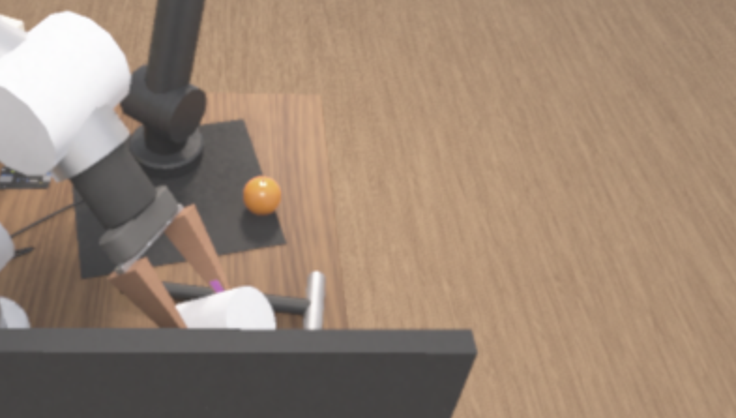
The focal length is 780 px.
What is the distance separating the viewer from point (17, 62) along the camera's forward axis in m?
0.60

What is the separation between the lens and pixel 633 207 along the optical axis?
2.70 m

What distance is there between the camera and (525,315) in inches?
92.22

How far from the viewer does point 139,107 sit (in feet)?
3.96

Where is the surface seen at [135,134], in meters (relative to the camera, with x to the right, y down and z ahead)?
(-0.401, -0.128, 1.304)

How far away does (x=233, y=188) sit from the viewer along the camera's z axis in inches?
51.15

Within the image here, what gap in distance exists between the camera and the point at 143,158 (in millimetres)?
1268

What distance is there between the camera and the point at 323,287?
1167 millimetres

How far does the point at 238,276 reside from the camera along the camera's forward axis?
118.4cm

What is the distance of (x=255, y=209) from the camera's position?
123.7 cm

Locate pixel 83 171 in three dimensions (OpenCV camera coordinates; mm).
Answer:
(-248, -32, 655)
